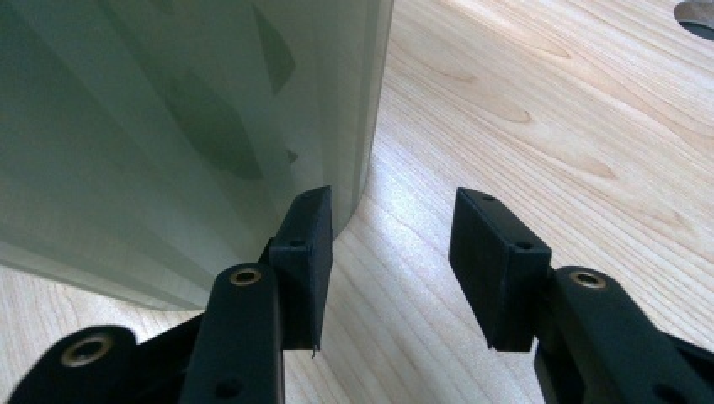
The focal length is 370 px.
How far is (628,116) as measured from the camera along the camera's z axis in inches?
7.90

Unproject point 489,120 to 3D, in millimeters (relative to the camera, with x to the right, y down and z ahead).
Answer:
(74, -45, 202)

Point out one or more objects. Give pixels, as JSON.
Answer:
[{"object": "bucket wall", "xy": [167, 127]}]

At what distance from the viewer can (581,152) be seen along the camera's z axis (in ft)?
0.620

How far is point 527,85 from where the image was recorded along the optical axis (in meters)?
0.216

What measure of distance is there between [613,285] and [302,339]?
2.42 inches

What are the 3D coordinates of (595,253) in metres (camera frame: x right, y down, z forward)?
(0.106, 0.023, 0.161)

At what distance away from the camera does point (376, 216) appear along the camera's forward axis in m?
0.174

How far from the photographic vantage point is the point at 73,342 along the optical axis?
2.18 inches

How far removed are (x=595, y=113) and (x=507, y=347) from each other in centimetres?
17.9

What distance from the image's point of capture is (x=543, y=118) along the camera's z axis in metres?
0.202

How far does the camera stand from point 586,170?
0.183 metres

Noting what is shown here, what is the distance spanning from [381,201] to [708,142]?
0.174 metres

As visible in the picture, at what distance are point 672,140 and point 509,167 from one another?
3.56 inches

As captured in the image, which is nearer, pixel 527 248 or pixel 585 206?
pixel 527 248

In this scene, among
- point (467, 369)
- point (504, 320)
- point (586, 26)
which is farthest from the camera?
point (586, 26)

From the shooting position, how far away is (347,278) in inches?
6.24

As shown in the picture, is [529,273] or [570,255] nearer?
[529,273]
